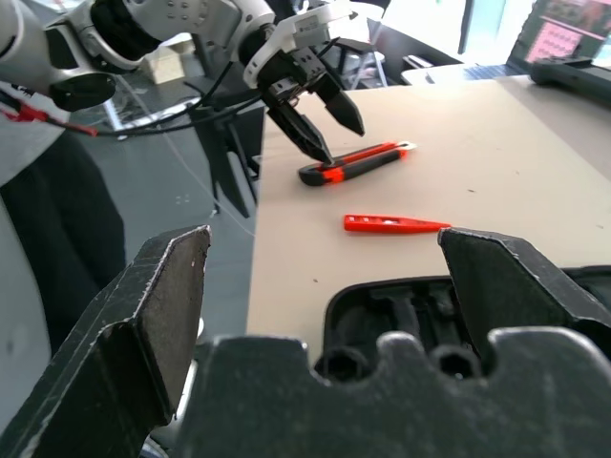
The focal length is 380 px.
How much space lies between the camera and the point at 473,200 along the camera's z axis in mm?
395

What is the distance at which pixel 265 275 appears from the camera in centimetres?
34.3

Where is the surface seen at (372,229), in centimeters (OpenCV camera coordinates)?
(6.8, 0.2, 36.5)

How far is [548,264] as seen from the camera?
0.068 metres

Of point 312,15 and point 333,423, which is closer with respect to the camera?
point 333,423

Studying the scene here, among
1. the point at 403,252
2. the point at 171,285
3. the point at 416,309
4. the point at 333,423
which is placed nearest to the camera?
the point at 333,423

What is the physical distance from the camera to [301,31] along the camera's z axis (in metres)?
0.331

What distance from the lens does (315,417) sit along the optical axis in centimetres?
4.2

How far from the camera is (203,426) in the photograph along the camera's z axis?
4.2cm

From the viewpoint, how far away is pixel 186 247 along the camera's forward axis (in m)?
0.082

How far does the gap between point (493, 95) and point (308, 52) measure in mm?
380

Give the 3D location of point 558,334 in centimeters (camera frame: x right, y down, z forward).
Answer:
(3.6, 1.5, 5.2)

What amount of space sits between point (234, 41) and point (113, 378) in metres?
0.375

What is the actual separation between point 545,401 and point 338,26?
0.344 meters

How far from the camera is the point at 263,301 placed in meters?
0.320

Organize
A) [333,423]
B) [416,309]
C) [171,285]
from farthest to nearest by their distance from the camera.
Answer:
[416,309] → [171,285] → [333,423]

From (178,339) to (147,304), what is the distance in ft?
0.048

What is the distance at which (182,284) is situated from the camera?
78mm

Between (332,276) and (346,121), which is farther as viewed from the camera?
(346,121)

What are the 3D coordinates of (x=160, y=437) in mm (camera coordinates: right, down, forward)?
(-25, 37, 66)

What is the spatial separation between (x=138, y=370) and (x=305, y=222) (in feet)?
1.087

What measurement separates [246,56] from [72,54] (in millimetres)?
157

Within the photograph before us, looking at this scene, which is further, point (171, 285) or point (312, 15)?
point (312, 15)
